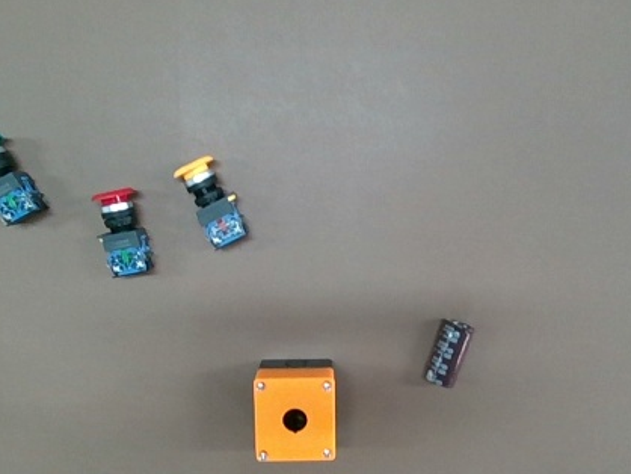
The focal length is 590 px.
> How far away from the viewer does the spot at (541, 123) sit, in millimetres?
It's 552mm away.
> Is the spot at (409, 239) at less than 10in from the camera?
no
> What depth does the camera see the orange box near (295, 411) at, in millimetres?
Maybe 522mm.
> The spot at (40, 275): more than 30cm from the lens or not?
yes
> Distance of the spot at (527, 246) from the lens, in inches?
Approximately 22.1in.
